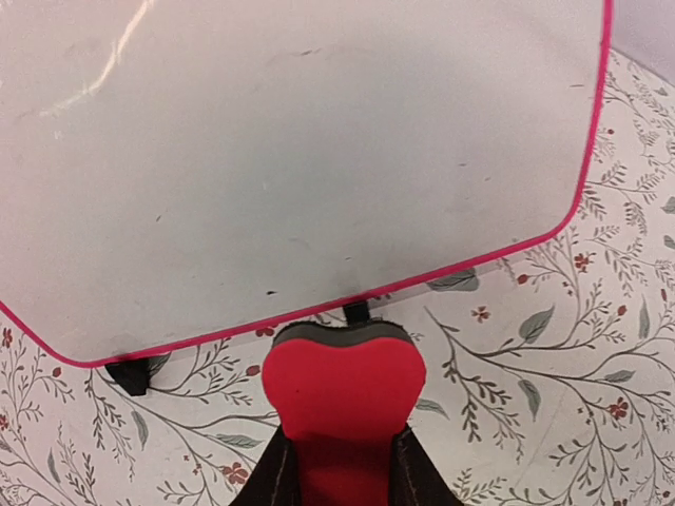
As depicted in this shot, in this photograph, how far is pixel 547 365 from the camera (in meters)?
0.191

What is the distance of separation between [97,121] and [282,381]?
10.7cm

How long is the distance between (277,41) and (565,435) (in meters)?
0.254

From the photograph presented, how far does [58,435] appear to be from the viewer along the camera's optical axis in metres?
0.190

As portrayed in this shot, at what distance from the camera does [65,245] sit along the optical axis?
5.08 inches

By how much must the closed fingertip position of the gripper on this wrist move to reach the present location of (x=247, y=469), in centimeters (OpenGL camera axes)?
(-5.6, -7.8, -8.9)

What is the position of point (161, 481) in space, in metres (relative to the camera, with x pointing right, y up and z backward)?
(-0.115, -0.149, -0.180)

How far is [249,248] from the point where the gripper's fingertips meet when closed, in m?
0.092

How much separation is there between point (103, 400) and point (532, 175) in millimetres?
302

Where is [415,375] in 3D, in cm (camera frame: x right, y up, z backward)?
(1.8, -2.9, -7.9)

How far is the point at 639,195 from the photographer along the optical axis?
22.5 centimetres

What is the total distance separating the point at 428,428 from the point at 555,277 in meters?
0.127

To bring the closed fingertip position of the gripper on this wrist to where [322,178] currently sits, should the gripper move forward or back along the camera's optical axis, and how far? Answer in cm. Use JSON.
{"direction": "forward", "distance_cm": 4.7}

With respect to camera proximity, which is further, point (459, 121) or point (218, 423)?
point (218, 423)

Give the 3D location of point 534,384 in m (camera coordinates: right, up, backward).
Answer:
(0.119, -0.081, -0.188)

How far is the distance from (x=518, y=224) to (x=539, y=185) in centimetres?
2.6

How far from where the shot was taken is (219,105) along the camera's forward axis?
0.365 ft

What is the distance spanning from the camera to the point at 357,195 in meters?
0.149

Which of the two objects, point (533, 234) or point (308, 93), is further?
point (533, 234)

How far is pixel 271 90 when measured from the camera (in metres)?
0.111

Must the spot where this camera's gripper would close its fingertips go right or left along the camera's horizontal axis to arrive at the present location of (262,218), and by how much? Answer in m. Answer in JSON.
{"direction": "left", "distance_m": 0.033}

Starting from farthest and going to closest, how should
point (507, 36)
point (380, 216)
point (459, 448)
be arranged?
1. point (459, 448)
2. point (380, 216)
3. point (507, 36)

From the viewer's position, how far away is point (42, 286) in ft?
0.455

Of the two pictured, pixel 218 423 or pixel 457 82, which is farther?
pixel 218 423

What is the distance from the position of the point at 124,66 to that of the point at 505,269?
0.744 feet

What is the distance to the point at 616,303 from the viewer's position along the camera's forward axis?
198 mm

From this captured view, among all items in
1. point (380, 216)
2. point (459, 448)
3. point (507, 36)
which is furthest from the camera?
point (459, 448)
